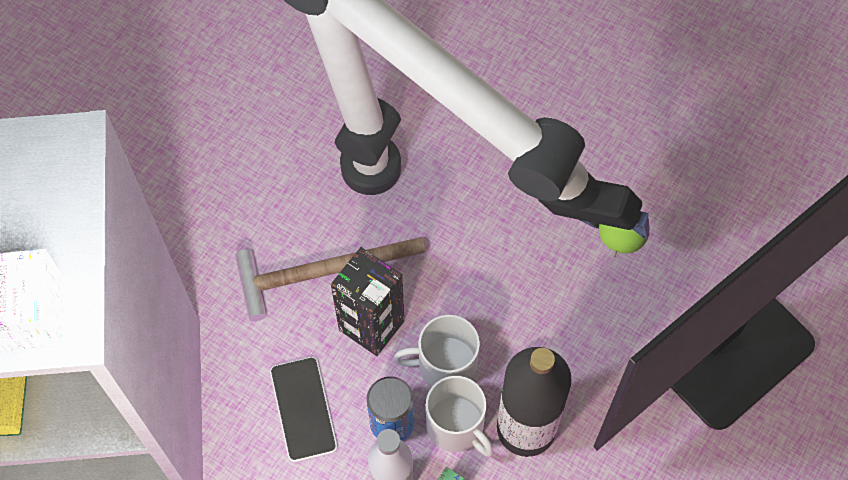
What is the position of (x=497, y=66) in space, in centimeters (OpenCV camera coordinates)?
(12.2, -28.7, 224.1)

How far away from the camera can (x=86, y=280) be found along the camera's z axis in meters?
1.381

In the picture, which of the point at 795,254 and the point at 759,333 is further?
the point at 759,333

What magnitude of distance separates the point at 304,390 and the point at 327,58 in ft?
1.642

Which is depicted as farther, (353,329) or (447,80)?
(353,329)

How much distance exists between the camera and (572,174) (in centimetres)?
174.2

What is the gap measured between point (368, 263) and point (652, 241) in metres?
0.487

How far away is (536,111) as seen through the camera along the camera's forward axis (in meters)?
2.206

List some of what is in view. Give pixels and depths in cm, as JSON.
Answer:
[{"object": "box", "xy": [368, 301], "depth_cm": 186.9}, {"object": "phone", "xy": [303, 409], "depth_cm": 199.5}]

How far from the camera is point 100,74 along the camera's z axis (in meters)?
2.237

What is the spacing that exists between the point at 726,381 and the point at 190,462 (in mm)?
790

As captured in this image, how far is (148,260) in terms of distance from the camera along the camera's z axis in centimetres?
165.2

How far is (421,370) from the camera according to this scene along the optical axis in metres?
2.001

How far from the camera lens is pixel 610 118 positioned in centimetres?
220.0

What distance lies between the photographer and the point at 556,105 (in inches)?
87.02

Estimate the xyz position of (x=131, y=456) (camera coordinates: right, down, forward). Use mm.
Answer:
(-423, 313, 1958)

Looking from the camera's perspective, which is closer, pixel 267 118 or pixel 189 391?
pixel 189 391

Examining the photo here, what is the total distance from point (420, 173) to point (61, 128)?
2.644ft
